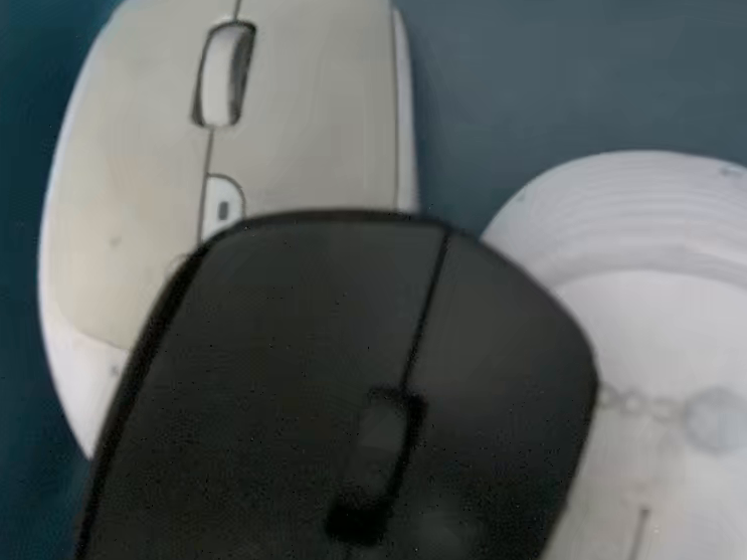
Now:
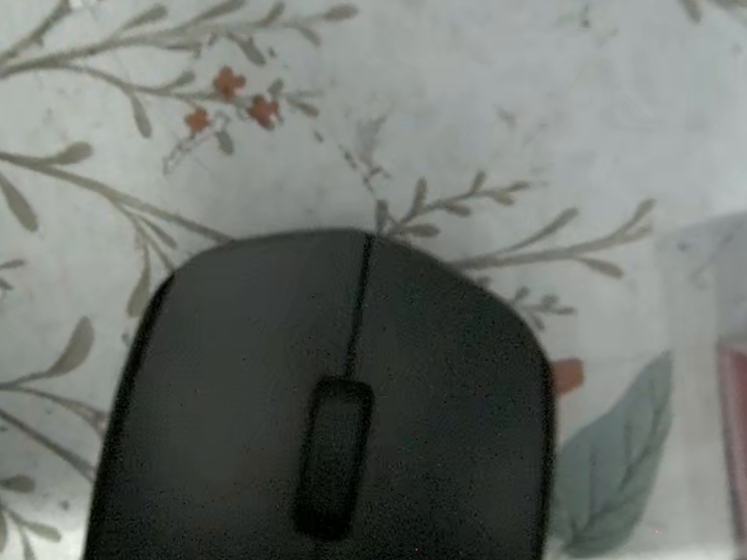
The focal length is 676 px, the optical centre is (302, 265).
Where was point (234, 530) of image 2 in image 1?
moved
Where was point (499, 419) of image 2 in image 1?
moved
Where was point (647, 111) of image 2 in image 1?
out of view
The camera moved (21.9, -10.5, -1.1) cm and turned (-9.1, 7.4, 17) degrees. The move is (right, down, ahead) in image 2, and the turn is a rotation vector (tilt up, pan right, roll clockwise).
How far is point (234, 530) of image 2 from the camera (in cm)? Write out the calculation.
Same point in image 1: it moved, so can't triangulate
Depth by eye ≈ 8.0 cm
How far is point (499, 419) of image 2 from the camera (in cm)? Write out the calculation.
Same point in image 1: it moved, so can't triangulate
Depth by eye ≈ 8.1 cm
